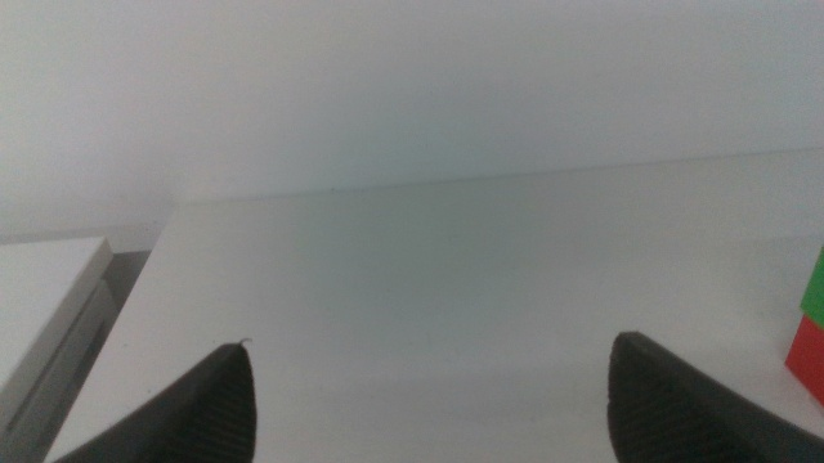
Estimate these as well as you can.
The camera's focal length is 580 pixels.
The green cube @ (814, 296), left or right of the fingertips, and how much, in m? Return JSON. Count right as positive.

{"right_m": 0.227}

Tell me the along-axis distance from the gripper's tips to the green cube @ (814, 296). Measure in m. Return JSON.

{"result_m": 0.199}

